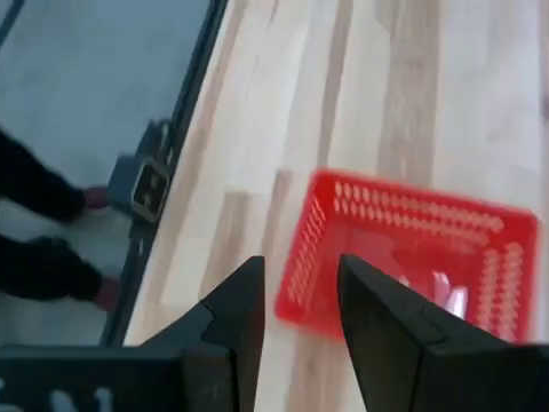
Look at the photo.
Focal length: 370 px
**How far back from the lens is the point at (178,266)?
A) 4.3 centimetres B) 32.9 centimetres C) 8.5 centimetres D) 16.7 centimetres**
B) 32.9 centimetres

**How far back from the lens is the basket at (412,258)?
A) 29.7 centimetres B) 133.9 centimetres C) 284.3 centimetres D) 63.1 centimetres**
A) 29.7 centimetres

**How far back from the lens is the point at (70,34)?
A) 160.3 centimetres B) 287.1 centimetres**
A) 160.3 centimetres

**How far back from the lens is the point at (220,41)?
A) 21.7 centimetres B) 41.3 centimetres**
B) 41.3 centimetres

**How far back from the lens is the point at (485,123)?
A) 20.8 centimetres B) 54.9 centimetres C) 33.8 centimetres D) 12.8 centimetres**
C) 33.8 centimetres

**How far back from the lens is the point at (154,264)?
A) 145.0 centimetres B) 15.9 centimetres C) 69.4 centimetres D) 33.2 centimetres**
D) 33.2 centimetres

